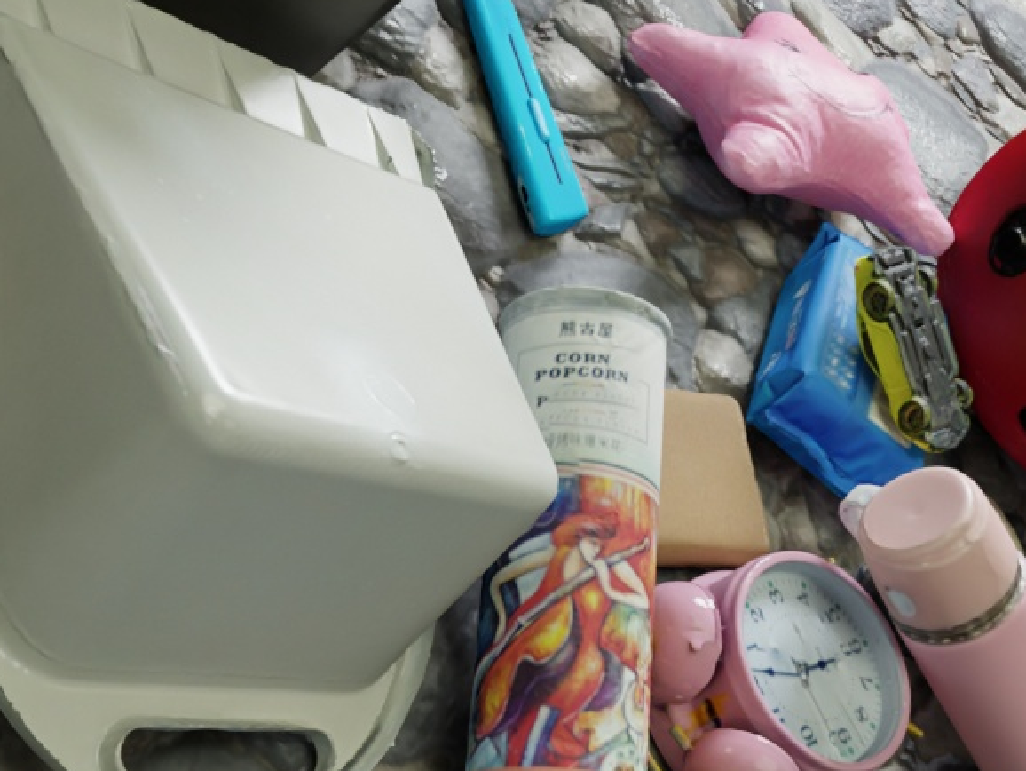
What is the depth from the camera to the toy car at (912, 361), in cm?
80.4
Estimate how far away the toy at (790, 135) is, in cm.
88.8
